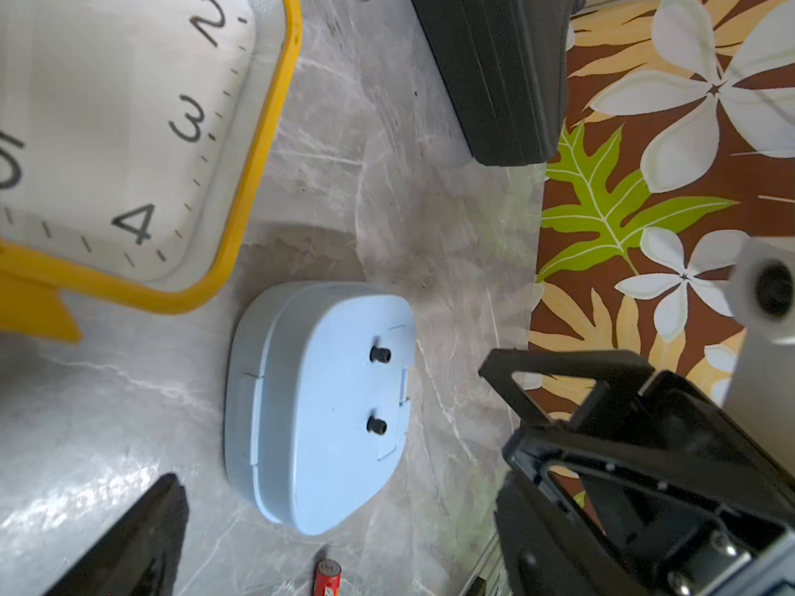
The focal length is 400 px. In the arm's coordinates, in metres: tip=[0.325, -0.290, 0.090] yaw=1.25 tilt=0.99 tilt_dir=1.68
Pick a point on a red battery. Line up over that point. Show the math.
Red battery: at (325, 595)
Going straight down, the gripper lands at: (163, 412)
Offset right in the image ≈ 0.080 m
Offset up in the image ≈ -0.122 m
Image right, in the arm's axes = (cos(yaw), sin(yaw)) = (cos(1.25), sin(1.25)) = (0.315, 0.949)
Image up, in the arm's axes = (-sin(yaw), cos(yaw)) = (-0.949, 0.315)
Move = offset right × image right + offset up × image up = 0.080 × (0.315, 0.949) + (-0.122) × (-0.949, 0.315) = (0.141, 0.037) m
Target = tip + move = (0.325, -0.290) + (0.141, 0.037) = (0.466, -0.253) m
Length of the move = √(0.141² + 0.037²) = 0.146 m
Lined up before the move (within 0.02 m)? 0.146 ≥ 0.02, so no
